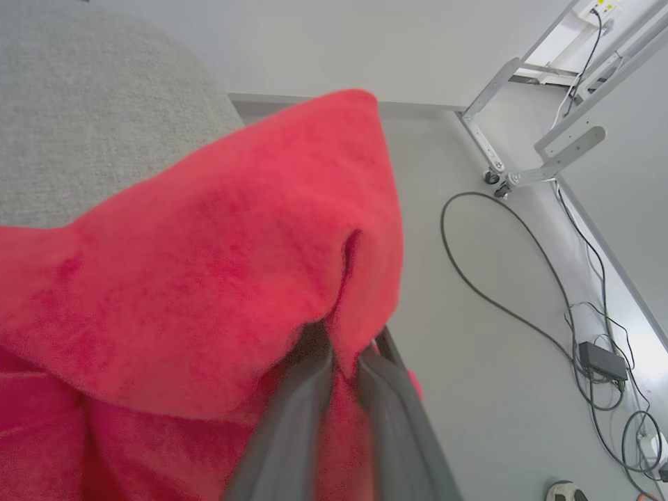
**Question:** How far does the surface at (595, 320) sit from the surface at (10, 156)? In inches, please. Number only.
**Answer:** 37.1

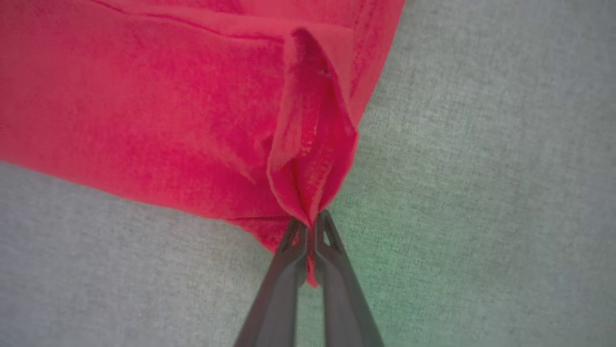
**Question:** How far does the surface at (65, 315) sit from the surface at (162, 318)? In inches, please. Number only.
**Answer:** 1.9

